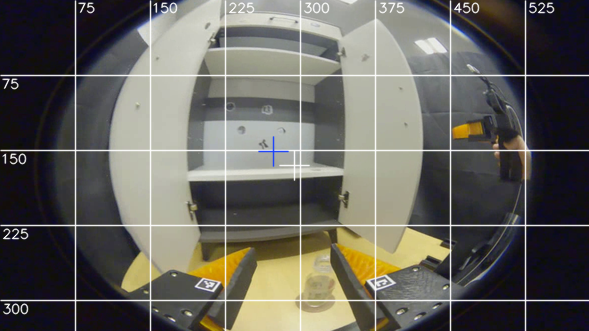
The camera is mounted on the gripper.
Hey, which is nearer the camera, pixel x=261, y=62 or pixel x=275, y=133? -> Pixel x=261, y=62
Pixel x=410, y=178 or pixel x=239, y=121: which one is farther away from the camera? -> Pixel x=239, y=121
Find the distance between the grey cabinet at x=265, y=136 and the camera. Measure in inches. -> Roughly 28 inches
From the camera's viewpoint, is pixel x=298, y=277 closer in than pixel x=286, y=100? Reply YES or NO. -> YES
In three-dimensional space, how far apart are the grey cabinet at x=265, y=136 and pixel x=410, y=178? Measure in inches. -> Roughly 24 inches
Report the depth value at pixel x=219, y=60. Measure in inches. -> Roughly 18 inches
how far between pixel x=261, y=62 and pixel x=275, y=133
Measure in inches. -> Roughly 15 inches
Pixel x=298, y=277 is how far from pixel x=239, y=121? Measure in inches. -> Roughly 30 inches
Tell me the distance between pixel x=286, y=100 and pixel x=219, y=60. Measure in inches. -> Roughly 15 inches
